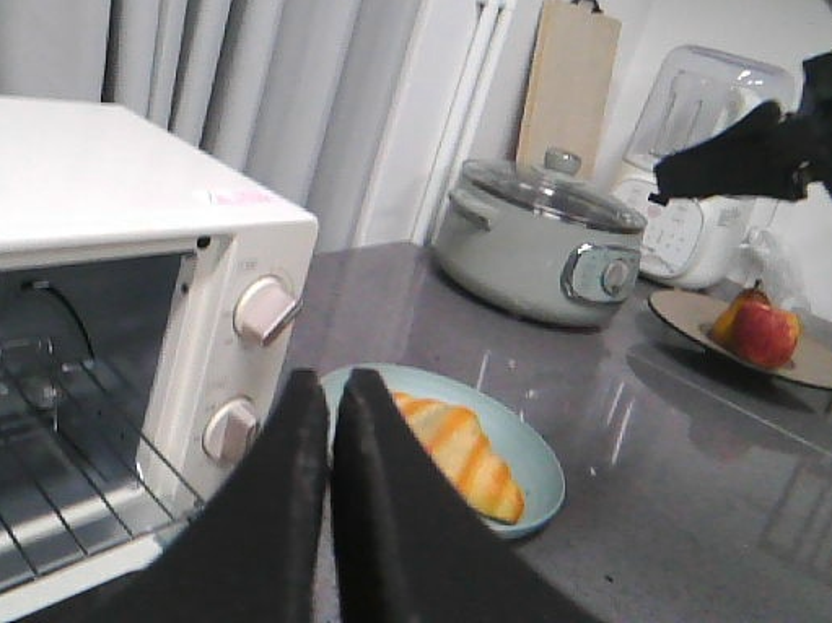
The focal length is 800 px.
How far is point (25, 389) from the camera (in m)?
0.50
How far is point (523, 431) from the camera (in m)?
0.66
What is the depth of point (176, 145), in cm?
50.6
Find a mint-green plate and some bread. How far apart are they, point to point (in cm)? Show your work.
Mint-green plate: at (533, 461), depth ~ 64.0 cm
Bread: at (450, 431), depth ~ 58.3 cm
Gap across the image ~ 8.4 cm
Depth gap = 64.0 - 58.3 = 5.7 cm
Total distance = sqrt(gap across the image**2 + depth gap**2) = sqrt(8.4**2 + 5.7**2) = 10.2 cm
